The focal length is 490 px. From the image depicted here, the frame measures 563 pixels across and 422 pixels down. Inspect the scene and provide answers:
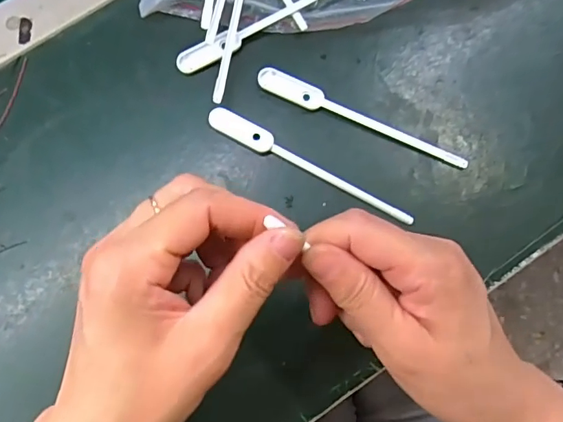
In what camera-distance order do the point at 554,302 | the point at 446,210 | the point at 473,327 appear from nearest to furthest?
the point at 473,327, the point at 446,210, the point at 554,302

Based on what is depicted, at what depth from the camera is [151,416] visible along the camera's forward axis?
0.186 meters

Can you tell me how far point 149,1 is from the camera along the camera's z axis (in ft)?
1.058

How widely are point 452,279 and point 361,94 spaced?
160mm

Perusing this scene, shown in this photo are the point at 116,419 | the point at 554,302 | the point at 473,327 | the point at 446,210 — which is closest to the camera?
the point at 116,419

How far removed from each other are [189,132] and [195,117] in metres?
0.011

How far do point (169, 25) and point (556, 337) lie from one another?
1002 mm

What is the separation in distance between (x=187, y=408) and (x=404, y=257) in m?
0.107

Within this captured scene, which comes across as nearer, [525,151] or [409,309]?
[409,309]

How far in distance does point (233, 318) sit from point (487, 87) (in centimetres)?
24.1

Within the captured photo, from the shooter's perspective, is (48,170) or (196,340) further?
(48,170)

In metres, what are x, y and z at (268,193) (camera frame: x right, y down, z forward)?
(-0.008, -0.011, 0.317)

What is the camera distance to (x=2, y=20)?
33.2 centimetres

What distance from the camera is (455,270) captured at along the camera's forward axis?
0.211 metres

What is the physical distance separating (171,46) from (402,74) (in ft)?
0.508

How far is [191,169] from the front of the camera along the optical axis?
319mm

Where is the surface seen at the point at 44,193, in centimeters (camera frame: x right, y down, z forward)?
(-15.2, -1.1, 31.6)

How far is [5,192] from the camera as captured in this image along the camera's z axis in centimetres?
31.3

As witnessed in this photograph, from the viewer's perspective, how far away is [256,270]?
0.643ft

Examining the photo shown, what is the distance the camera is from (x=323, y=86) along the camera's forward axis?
1.070 ft

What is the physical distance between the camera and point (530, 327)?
1.012 meters

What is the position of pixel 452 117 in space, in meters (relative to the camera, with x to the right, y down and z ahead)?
(0.113, -0.062, 0.325)

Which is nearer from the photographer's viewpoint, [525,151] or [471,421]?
[471,421]
